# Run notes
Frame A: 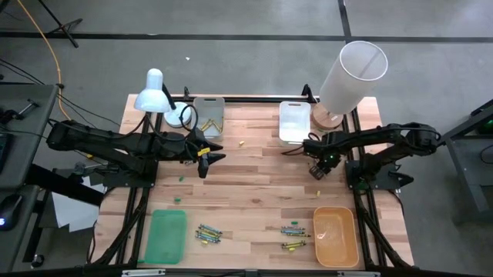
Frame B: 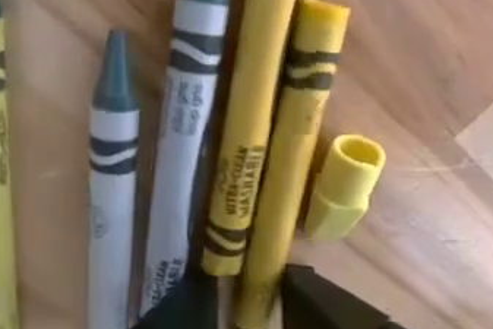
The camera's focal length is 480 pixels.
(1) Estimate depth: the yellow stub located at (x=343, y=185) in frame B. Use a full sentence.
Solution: The distance from the camera to the yellow stub located at (x=343, y=185) in frame B comes out to 8.9cm.
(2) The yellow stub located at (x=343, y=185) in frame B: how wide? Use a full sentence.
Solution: From the image, the width of the yellow stub located at (x=343, y=185) in frame B is estimated at 1.1cm.
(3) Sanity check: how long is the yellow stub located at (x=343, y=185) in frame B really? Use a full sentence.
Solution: In real life, the yellow stub located at (x=343, y=185) in frame B is about 2.2cm long.
